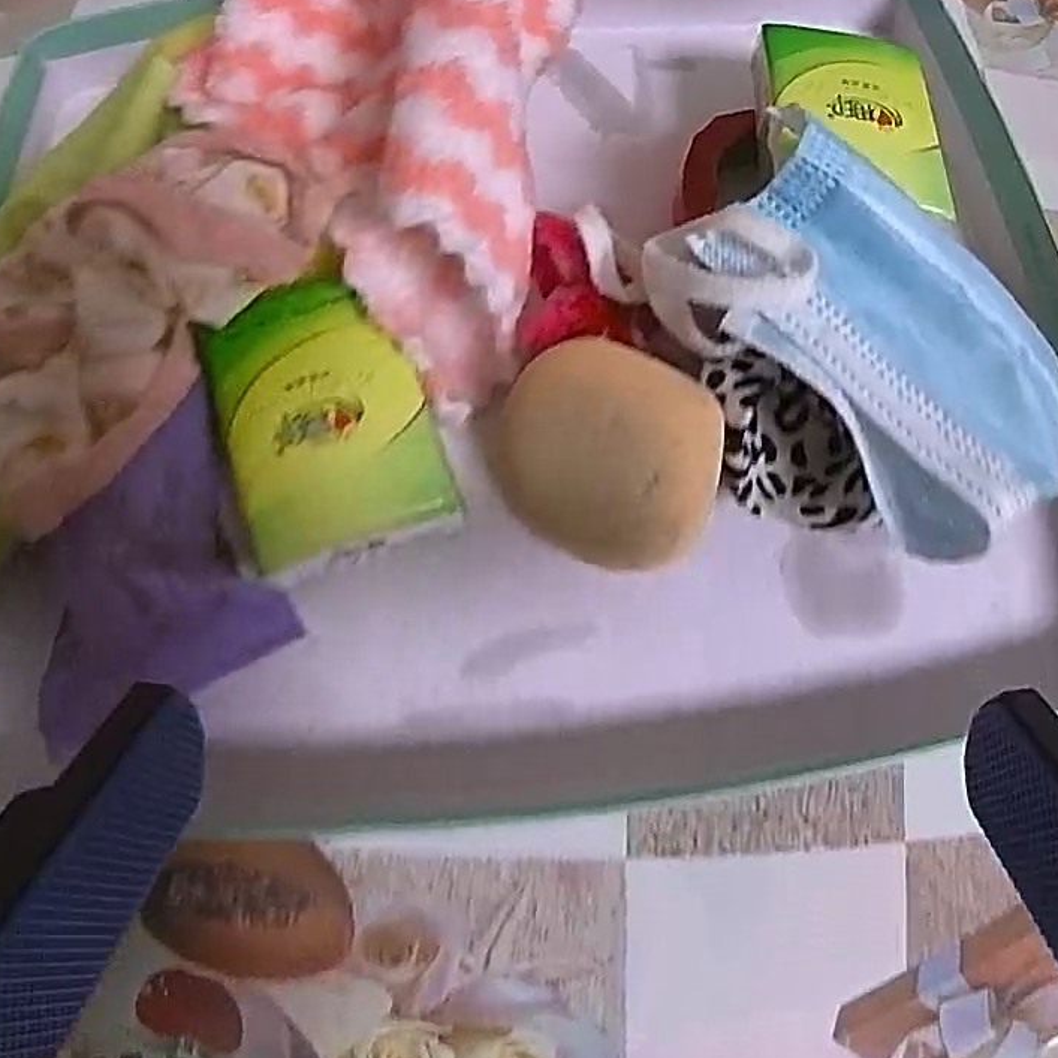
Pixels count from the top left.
Question: Which side of the tan soft ball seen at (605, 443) is the blue face mask on, left or right?
Answer: Right.

Question: Want the blue face mask farther from the image centre? Push it from which side, right or left?
Answer: Left.

